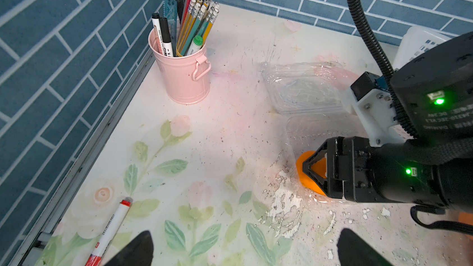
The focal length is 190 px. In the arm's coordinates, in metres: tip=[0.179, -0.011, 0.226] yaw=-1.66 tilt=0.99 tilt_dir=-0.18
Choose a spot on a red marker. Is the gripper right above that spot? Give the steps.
Red marker: at (107, 239)
Spot straight below the gripper: (225, 237)
Offset right in the picture ≈ -0.167 m
Offset up in the picture ≈ -0.003 m
Picture right, in the arm's axes = (cos(yaw), sin(yaw)) = (cos(-1.66), sin(-1.66)) = (-0.089, -0.996)
Picture up, in the arm's axes = (-sin(yaw), cos(yaw)) = (0.996, -0.089)
Move = offset right * picture right + offset up * picture up = -0.167 * (-0.089, -0.996) + (-0.003) * (0.996, -0.089) = (0.012, 0.167) m
New position = tip + move = (0.179, -0.011) + (0.012, 0.167) = (0.191, 0.156) m
Distance to move = sqrt(0.012^2 + 0.167^2) = 0.167 m
Lined up (within 0.02 m)? 0.167 >= 0.02, so no
